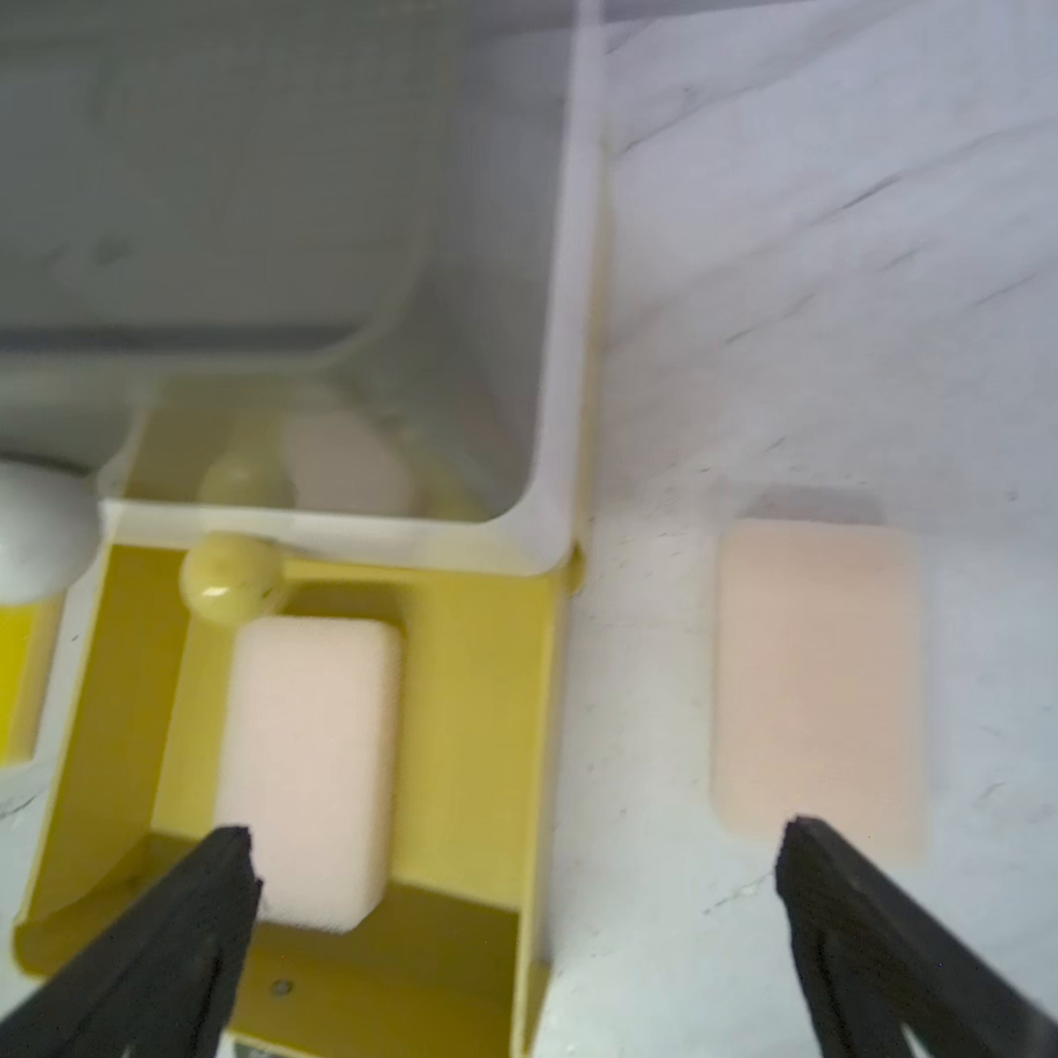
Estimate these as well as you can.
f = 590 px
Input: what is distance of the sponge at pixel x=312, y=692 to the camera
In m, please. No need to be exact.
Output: 0.25 meters.
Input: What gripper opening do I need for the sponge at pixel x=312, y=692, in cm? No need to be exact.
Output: 7 centimeters.
